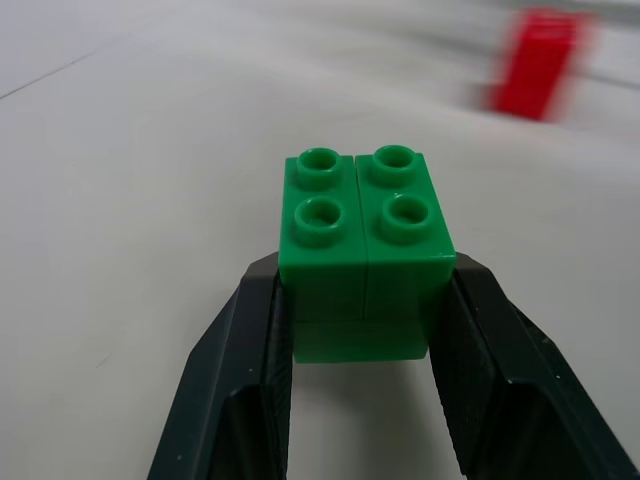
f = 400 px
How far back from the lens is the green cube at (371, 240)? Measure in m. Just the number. 0.076
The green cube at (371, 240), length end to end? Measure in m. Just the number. 0.049
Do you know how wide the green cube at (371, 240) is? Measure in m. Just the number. 0.033
